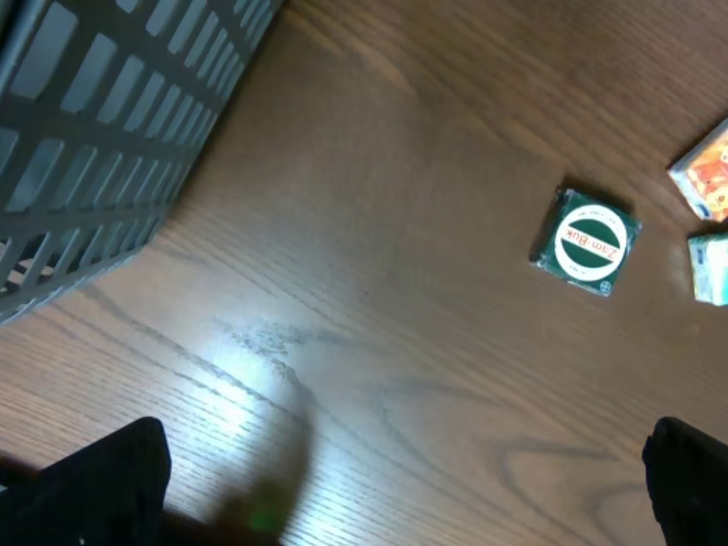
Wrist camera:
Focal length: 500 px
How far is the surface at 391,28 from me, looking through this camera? Around 35.7 centimeters.
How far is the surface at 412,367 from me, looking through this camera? Around 38.8 centimeters.
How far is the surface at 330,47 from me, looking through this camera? Around 35.9 centimeters.
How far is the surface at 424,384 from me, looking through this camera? Around 39.0 centimeters.
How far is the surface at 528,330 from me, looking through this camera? Around 38.5 centimeters.
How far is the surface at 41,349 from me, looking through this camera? Around 38.6 centimeters.
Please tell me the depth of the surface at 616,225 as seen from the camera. Around 34.9 centimeters.
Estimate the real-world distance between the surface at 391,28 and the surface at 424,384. Around 26.9 centimeters.
